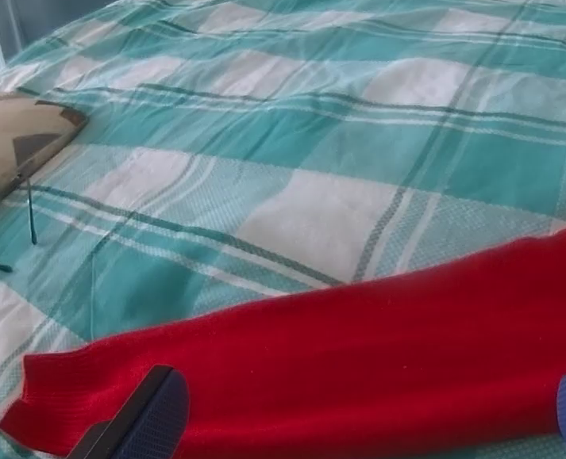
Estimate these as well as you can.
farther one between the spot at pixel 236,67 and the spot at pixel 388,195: the spot at pixel 236,67
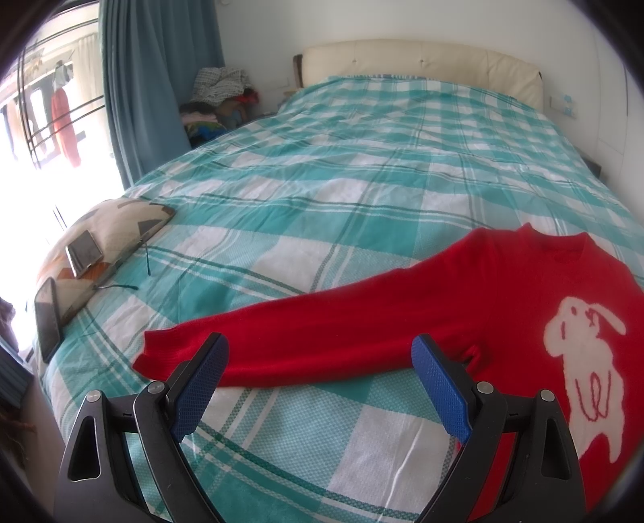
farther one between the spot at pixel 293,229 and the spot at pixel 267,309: the spot at pixel 293,229
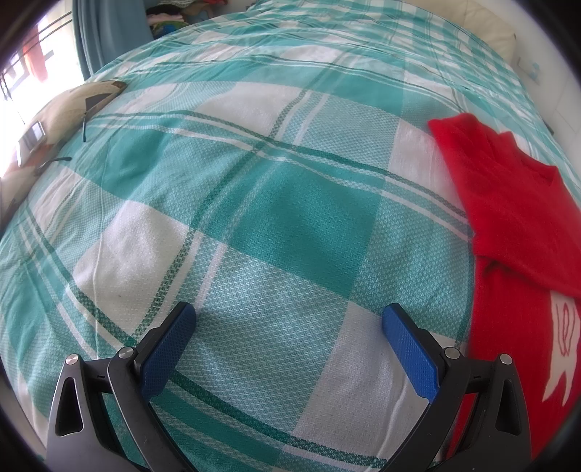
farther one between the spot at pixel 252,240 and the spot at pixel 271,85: the spot at pixel 271,85
